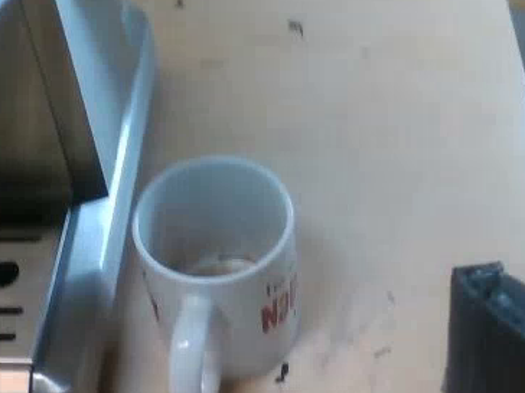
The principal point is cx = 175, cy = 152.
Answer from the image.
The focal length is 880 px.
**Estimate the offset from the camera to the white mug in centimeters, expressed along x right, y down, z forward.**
(2.2, 3.5, 48.5)

